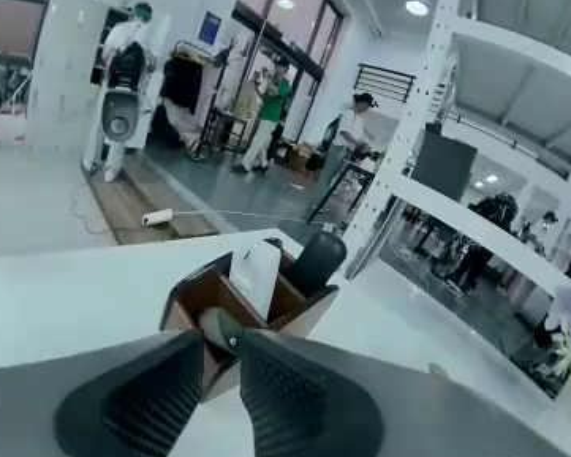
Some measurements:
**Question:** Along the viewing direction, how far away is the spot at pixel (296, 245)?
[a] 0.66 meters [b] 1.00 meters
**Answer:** a

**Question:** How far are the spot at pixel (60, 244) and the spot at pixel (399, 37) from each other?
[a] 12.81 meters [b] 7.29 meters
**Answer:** b

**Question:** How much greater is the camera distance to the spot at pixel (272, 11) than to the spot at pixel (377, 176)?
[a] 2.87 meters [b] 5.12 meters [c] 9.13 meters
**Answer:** a

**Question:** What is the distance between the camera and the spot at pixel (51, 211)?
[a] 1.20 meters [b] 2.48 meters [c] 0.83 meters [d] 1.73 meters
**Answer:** a

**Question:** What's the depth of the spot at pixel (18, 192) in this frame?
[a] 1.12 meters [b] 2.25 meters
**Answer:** a

